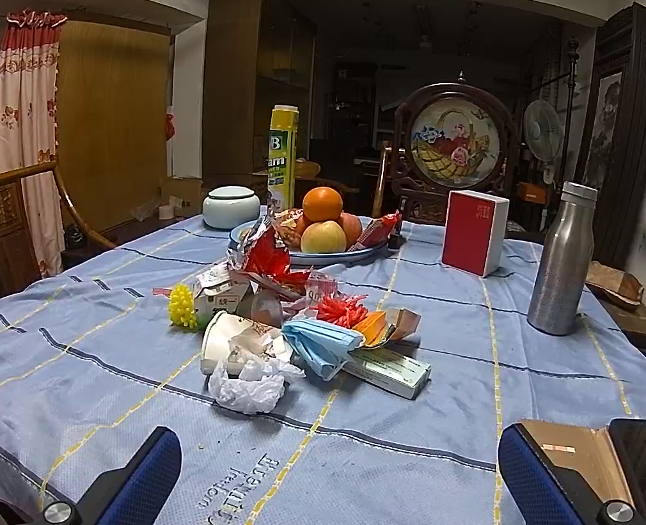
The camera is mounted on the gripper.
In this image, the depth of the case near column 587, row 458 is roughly 24 cm.
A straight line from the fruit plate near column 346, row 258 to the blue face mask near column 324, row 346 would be 35 cm long.
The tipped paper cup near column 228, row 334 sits 37 cm from the camera.
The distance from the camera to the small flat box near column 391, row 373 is 35 cm.
